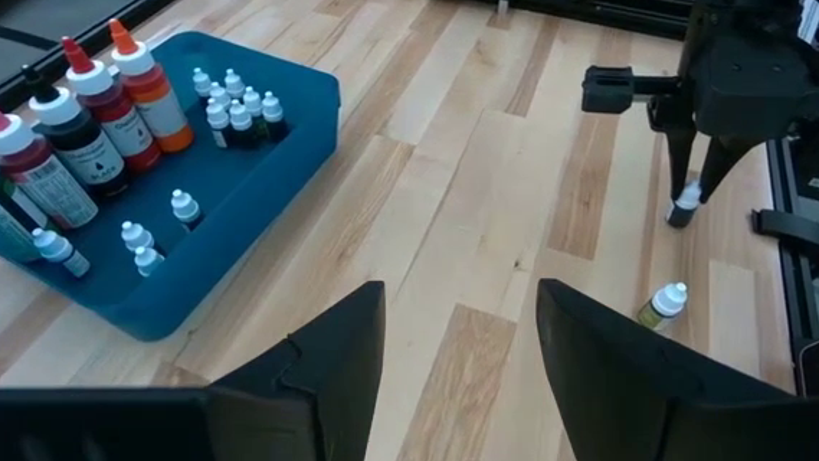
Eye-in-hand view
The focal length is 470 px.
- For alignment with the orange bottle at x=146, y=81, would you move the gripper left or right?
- Left.
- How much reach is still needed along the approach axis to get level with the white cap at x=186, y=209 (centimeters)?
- 23.6 cm.
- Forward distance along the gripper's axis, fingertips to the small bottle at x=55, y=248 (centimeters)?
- 20.3 cm.
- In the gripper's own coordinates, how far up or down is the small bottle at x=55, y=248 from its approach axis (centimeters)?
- Down 7.4 cm.
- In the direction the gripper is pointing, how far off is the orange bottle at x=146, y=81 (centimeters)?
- 29.9 cm.
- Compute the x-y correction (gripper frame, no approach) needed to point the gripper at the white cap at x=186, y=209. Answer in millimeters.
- Left 189 mm and down 56 mm.
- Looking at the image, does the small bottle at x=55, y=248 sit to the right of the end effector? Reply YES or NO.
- NO.
